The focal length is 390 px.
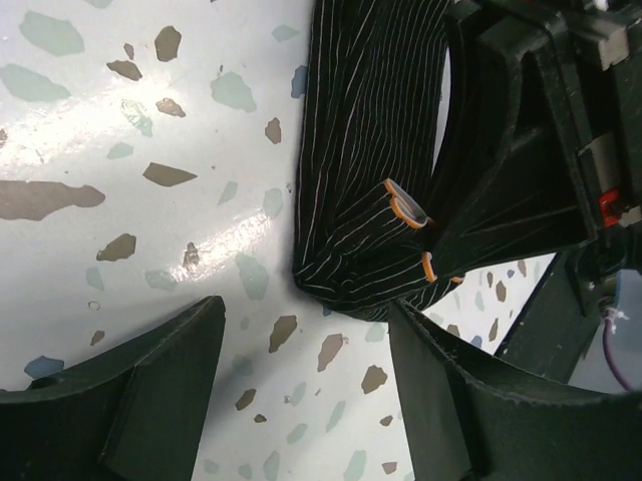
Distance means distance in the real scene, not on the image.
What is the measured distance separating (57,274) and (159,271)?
1.21 inches

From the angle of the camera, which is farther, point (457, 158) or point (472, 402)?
point (457, 158)

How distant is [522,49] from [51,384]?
14.6cm

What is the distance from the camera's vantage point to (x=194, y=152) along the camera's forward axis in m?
0.15

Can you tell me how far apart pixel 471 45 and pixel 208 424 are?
0.591 ft

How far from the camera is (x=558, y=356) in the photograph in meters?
0.36

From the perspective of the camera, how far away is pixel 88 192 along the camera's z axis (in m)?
0.12

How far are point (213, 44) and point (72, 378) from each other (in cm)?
12.9

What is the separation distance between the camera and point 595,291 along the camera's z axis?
1.377ft

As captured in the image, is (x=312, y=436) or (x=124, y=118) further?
(x=312, y=436)

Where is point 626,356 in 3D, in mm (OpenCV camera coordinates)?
(394, 149, 510)

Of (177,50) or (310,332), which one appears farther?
(310,332)

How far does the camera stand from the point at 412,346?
10.8 centimetres

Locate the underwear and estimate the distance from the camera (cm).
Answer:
[366,150], 19.1 cm

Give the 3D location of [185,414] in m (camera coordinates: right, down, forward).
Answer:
(-0.038, 0.046, 0.104)

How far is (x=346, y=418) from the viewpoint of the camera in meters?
0.20

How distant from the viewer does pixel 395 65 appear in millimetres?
200

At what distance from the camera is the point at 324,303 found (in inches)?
7.21
